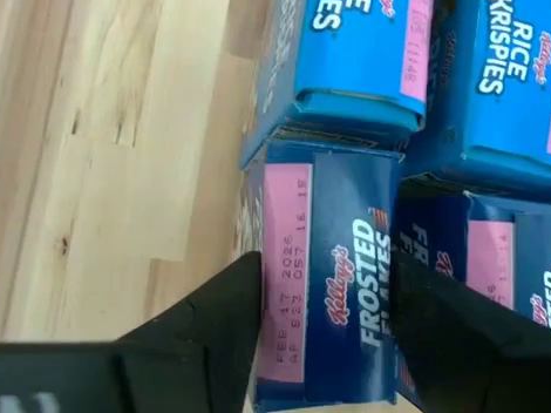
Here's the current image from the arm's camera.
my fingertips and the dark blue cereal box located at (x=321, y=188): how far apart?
2.5 cm

